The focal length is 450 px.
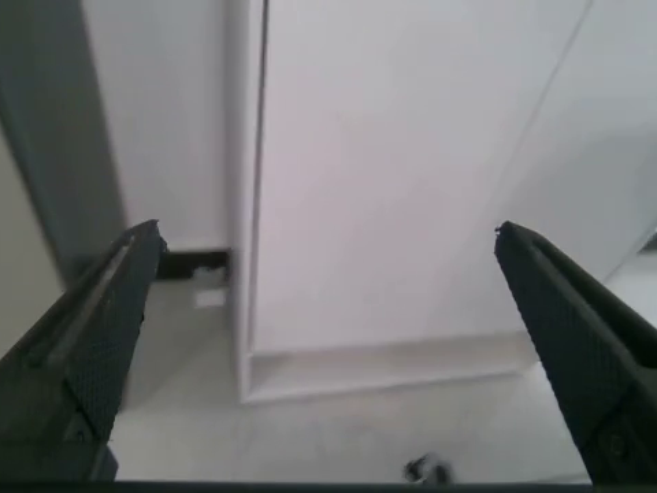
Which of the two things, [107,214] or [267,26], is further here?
[107,214]

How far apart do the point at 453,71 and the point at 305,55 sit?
0.115 meters

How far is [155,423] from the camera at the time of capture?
58.5 cm

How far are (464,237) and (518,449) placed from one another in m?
0.356

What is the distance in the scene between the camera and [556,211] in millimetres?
490

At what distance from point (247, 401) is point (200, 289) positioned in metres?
0.220

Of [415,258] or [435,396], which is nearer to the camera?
[415,258]

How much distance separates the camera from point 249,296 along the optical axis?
1.562 ft

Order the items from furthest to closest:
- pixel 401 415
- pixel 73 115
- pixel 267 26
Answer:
pixel 401 415, pixel 73 115, pixel 267 26

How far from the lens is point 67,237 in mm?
424

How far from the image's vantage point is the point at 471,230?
479 millimetres

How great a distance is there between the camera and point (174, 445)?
0.569 meters

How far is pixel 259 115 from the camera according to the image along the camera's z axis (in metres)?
0.332

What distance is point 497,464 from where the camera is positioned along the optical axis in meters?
0.622

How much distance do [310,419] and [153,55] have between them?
51.9 centimetres

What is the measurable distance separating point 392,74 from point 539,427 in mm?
579

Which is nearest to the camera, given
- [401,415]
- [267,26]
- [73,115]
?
[267,26]

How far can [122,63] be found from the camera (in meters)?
0.525

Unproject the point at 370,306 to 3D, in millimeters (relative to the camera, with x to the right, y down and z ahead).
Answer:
(49, 71, 536)

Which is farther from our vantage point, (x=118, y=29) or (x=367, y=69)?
(x=118, y=29)

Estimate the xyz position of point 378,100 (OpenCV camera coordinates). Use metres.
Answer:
(0.038, -0.111, 0.346)

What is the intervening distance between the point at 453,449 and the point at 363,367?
16.4cm

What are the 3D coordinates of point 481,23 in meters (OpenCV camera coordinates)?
(0.106, -0.156, 0.322)
